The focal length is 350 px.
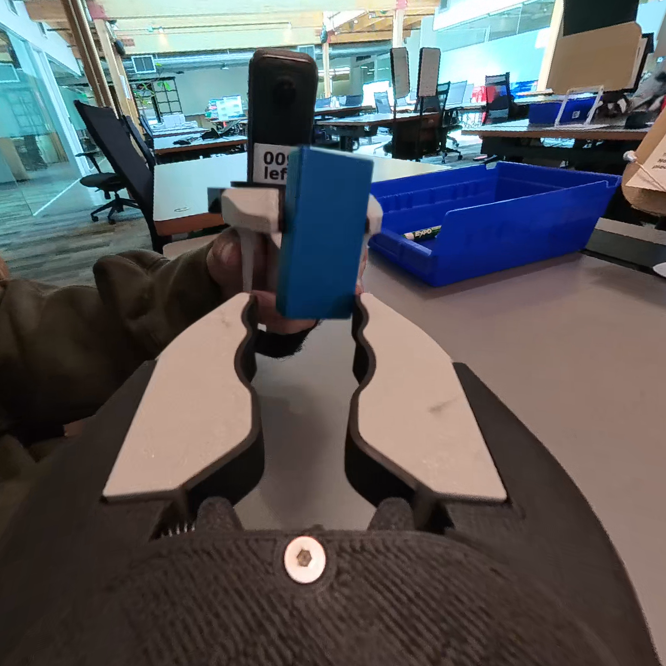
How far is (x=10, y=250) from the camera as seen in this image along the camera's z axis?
120.11 inches

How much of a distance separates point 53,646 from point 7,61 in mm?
6953

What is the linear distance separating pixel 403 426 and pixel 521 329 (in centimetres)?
35.5

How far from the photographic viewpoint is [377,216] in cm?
13.9

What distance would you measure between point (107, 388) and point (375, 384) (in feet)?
0.965

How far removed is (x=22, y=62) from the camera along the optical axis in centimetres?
430.1

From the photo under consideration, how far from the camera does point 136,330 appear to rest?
0.280 m

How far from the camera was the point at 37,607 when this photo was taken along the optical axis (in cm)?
4.7

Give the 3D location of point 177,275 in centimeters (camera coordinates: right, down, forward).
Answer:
(-13.0, -4.9, 27.5)

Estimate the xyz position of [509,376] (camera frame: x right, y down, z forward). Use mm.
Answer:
(154, 37, 323)

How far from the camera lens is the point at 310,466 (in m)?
0.251

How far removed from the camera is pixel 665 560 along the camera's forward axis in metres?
0.202

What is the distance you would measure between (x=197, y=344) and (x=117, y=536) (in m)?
0.051

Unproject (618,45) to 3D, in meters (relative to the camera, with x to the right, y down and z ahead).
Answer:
(1.171, -1.196, 1.484)

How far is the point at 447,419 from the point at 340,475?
0.603 ft

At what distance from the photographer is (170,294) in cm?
27.7

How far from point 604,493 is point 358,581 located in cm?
25.3

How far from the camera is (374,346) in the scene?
0.327ft
